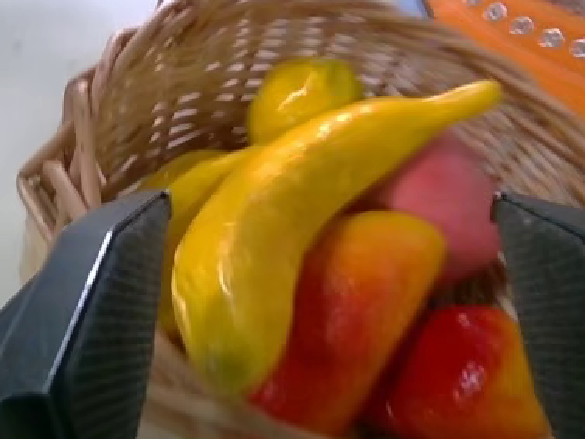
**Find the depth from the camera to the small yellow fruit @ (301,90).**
It's about 0.238 metres away.

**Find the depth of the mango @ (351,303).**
It's about 0.196 metres away.

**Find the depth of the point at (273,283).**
It's about 0.164 metres away.

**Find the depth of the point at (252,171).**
It's about 0.183 metres away.

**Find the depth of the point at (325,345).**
It's about 0.190 metres away.

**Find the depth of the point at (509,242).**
It's about 0.102 metres away.

